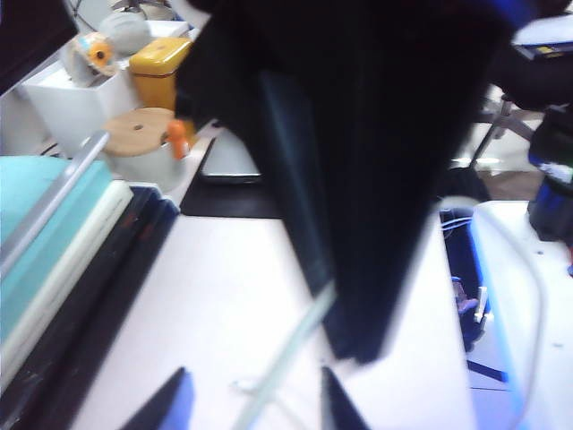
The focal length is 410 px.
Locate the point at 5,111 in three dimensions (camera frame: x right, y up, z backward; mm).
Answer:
(-406, 147, -573)

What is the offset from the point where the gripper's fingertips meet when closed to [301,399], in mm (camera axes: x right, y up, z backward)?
(15, -112, -238)

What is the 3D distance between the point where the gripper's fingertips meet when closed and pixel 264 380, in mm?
273

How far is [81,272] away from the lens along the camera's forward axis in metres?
0.386

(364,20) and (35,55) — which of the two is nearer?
(364,20)

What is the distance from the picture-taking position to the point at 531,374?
0.335 m

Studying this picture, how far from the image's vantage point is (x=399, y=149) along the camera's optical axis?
76 millimetres

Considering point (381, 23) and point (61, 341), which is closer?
point (381, 23)

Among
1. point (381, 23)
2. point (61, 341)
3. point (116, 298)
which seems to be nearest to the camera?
point (381, 23)

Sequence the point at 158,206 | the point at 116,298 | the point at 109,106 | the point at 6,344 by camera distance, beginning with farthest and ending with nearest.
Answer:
the point at 109,106
the point at 158,206
the point at 116,298
the point at 6,344

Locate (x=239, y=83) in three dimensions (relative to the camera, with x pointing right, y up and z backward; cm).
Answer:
(-1.4, 3.4, -10.4)

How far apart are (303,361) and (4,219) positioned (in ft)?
0.997

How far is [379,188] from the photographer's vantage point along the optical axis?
0.078m

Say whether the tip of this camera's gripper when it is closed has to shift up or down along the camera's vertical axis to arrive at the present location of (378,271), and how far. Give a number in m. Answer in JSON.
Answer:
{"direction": "up", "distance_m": 0.027}

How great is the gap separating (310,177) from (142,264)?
1.262 feet

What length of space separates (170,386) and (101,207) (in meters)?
0.381

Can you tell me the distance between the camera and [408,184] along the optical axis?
0.078 metres

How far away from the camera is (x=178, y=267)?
17.63 inches

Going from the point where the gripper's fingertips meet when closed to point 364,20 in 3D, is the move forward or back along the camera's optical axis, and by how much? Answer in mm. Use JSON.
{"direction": "back", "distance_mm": 23}

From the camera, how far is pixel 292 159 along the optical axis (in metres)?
0.095

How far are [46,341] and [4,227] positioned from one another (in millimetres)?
112

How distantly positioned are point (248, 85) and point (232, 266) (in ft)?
1.164

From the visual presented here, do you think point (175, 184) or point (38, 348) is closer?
point (38, 348)

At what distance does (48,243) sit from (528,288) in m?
0.446

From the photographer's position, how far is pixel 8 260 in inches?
13.13

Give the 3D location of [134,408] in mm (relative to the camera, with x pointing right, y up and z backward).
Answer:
(-133, -160, -341)

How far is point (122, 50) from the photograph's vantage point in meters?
0.549
